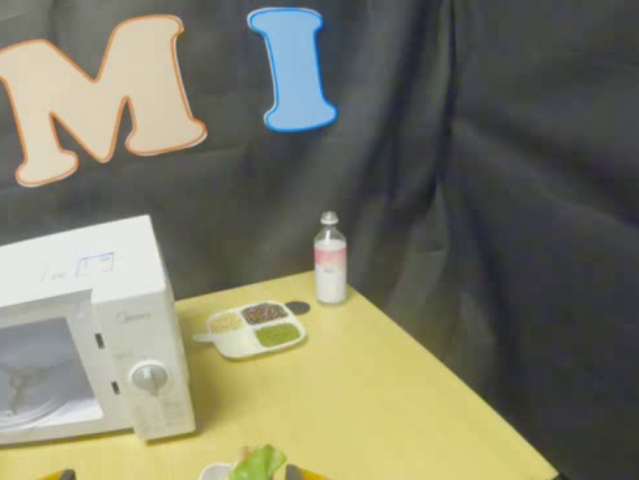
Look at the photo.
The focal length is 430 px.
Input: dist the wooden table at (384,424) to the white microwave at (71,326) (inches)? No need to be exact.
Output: 16 inches.
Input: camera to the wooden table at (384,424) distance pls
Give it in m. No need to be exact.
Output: 0.50 metres.
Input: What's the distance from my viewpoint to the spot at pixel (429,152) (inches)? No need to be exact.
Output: 38 inches.
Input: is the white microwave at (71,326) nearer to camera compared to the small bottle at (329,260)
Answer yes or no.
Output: Yes.
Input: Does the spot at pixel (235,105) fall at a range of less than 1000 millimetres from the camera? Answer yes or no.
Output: Yes.
